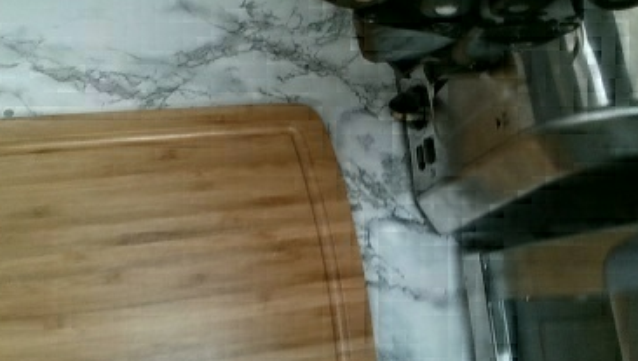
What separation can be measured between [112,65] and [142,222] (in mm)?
120

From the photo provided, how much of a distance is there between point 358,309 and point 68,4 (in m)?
0.295

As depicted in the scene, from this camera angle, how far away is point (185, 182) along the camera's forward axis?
13.73 inches

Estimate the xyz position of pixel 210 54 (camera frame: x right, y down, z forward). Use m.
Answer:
(-0.079, -0.092, 0.392)

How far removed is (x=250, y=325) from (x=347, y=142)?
14.6cm

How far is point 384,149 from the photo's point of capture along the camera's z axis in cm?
39.7

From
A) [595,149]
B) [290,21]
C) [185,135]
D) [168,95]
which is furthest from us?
[290,21]

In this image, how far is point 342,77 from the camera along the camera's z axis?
405 mm

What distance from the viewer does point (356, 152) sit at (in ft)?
1.290

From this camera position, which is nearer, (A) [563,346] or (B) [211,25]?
(A) [563,346]

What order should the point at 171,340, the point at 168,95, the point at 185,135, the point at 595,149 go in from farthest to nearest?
the point at 168,95
the point at 185,135
the point at 171,340
the point at 595,149

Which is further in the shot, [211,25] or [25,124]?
[211,25]

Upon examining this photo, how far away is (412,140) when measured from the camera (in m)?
0.362

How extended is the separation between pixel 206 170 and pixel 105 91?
94mm

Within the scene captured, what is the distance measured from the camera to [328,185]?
1.197 ft

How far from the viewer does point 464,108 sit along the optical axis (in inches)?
11.36

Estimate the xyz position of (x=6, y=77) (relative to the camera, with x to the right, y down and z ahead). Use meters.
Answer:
(-0.211, -0.070, 0.365)

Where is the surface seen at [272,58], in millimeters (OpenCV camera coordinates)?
(-34, -91, 399)

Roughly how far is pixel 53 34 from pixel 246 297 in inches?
9.02

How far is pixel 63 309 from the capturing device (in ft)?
1.045

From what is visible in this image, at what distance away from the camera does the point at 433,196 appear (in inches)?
13.28

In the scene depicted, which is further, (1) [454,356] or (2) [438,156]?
(1) [454,356]

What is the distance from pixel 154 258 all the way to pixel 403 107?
184mm
